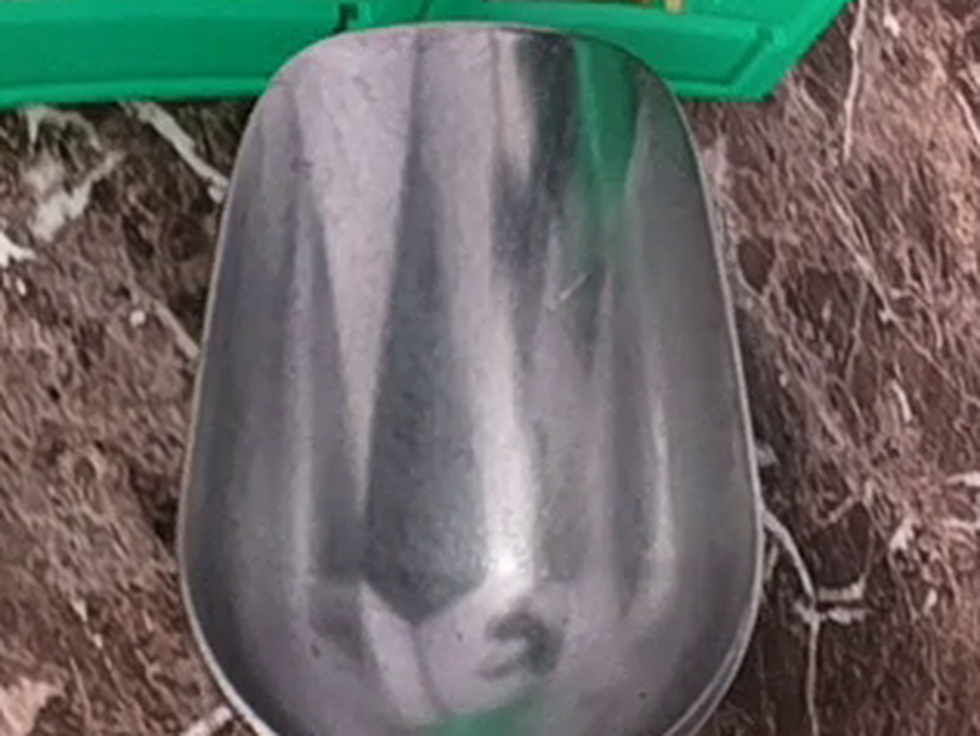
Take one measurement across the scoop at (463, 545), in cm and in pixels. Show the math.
True size ≈ 5.9 cm
Edge pixels: (180, 545), (758, 545)
Size in the image = 758 − 180 = 578 px
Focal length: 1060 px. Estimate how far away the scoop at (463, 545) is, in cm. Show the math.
Distance from the camera = focal length × true size / size in the image = 1060 × 5.9 / 578 = 10.8 cm
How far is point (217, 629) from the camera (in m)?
0.098
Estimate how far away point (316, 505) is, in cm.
10.4
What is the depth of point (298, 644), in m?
0.097
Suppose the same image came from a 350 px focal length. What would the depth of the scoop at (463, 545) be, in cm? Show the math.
Distance from the camera = focal length × true size / size in the image = 350 × 5.9 / 578 = 3.6 cm
